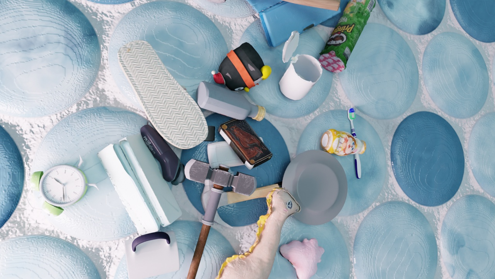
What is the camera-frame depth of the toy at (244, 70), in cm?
81.0
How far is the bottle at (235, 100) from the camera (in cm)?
79.7
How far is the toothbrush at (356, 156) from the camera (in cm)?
92.9
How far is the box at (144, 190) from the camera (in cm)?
72.9
